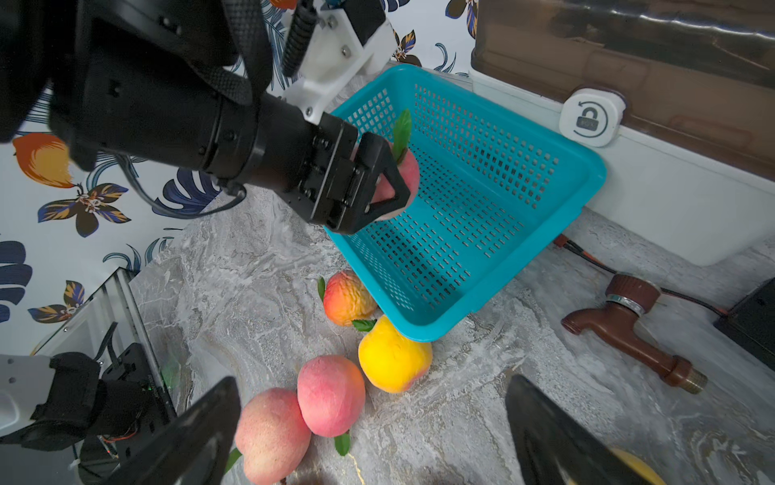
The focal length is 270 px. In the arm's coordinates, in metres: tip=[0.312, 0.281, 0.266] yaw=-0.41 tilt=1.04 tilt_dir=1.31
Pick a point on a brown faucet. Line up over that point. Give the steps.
Brown faucet: pixel (631, 294)
Going straight down, the gripper lands at: (434, 412)
Offset right in the image ≈ 0.208 m
Offset up in the image ≈ 0.094 m
Image right, in the arm's axes = (cos(yaw), sin(yaw)) = (cos(-0.41), sin(-0.41)) = (0.917, -0.399)
Image up, in the arm's axes = (-sin(yaw), cos(yaw)) = (0.399, 0.917)
Move = offset right · image right + offset up · image up = 0.208 · (0.917, -0.399) + 0.094 · (0.399, 0.917) = (0.228, 0.003) m
New position = tip + move = (0.312, 0.281) + (0.228, 0.003) = (0.540, 0.284) m
Length of the move = √(0.228² + 0.003²) = 0.228 m
Lined up before moving (within 0.02 m)? 0.228 ≥ 0.02, so no
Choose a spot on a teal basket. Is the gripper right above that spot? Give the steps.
Teal basket: pixel (510, 180)
Going straight down, the gripper lands at: (434, 412)
Offset right in the image ≈ 0.134 m
Offset up in the image ≈ 0.256 m
Image right, in the arm's axes = (cos(yaw), sin(yaw)) = (cos(-0.41), sin(-0.41)) = (0.917, -0.399)
Image up, in the arm's axes = (-sin(yaw), cos(yaw)) = (0.399, 0.917)
Move = offset right · image right + offset up · image up = 0.134 · (0.917, -0.399) + 0.256 · (0.399, 0.917) = (0.225, 0.181) m
New position = tip + move = (0.312, 0.281) + (0.225, 0.181) = (0.537, 0.462) m
Length of the move = √(0.225² + 0.181²) = 0.289 m
Lined up (within 0.02 m)? 0.289 ≥ 0.02, so no
